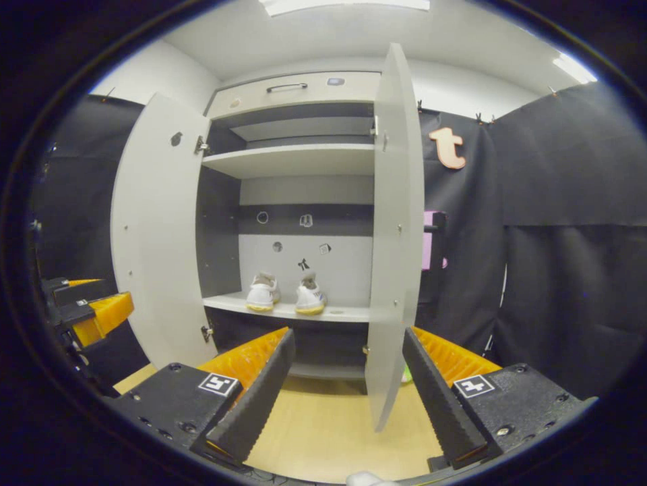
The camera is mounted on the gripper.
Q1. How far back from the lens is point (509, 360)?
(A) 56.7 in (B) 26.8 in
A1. B

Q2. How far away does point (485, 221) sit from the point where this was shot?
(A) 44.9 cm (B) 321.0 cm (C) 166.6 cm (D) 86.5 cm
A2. D

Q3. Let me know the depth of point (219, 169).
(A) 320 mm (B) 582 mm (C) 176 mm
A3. B

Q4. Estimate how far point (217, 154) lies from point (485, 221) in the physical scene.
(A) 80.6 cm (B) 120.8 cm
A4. B

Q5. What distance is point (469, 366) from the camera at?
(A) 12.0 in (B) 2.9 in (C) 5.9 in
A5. B

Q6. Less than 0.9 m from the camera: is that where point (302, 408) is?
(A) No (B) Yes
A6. B

